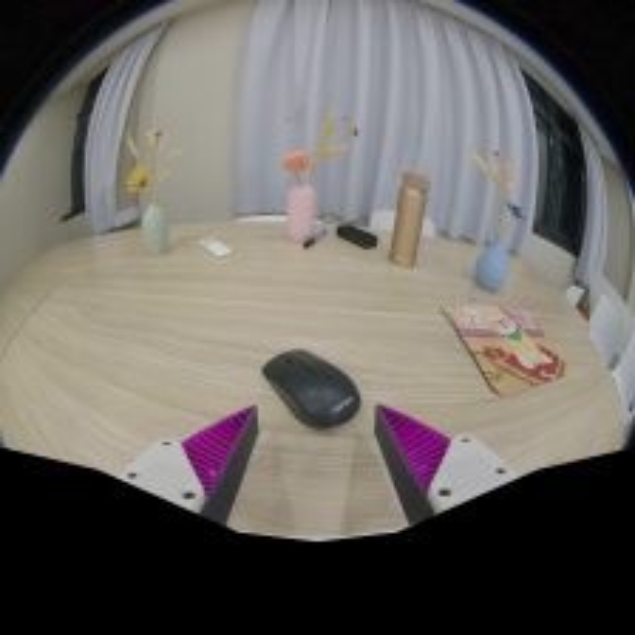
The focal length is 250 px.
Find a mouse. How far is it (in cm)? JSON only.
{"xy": [318, 392], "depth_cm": 21.0}
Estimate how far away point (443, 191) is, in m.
1.038
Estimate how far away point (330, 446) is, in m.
0.196
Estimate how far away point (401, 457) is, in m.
0.095
